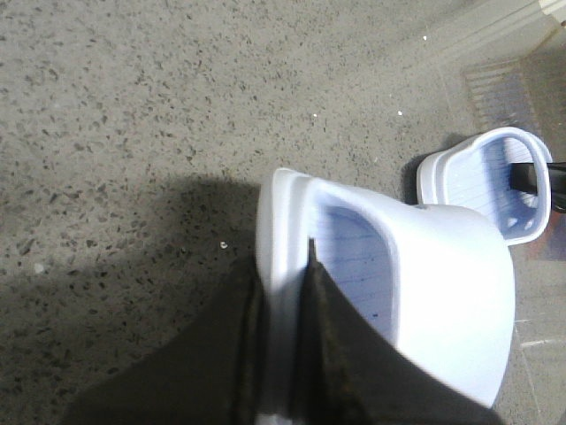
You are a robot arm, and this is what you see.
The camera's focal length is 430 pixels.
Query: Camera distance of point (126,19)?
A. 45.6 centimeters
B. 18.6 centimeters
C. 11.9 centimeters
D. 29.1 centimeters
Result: B.
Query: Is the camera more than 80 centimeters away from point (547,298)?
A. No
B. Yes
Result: A.
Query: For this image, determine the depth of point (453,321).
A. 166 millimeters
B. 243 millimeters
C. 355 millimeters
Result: A.
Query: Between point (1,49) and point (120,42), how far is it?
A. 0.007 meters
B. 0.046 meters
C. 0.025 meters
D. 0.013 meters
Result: B.
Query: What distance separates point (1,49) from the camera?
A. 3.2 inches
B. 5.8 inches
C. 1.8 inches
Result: B.
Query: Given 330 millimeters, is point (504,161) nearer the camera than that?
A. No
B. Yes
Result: A.
